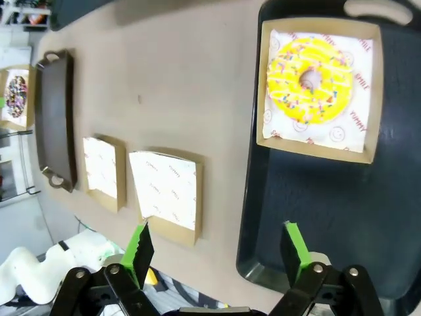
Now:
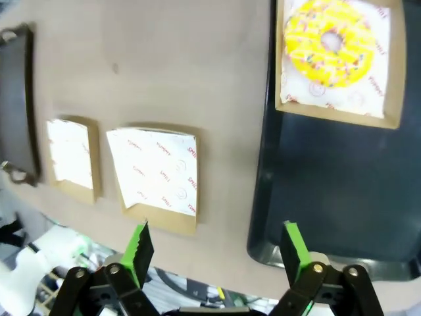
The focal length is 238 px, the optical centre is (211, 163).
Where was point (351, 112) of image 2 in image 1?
[331, 146]
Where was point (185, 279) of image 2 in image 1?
[198, 292]
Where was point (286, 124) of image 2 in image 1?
[272, 157]
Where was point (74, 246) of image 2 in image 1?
[101, 250]
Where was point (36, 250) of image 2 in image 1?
[65, 248]
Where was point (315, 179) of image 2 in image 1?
[299, 208]
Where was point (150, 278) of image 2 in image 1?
[167, 288]
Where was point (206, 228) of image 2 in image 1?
[207, 243]
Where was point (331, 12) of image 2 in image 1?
[307, 53]
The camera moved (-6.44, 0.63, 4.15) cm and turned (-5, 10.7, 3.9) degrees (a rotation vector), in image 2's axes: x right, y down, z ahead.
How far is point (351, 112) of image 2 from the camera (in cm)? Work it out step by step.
In image 1: (331, 146)
Lens distortion: too large to triangulate
Depth ≈ 22.0 cm
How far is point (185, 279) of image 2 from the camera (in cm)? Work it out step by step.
In image 1: (198, 292)
Lens distortion: too large to triangulate
Depth ≈ 62.6 cm
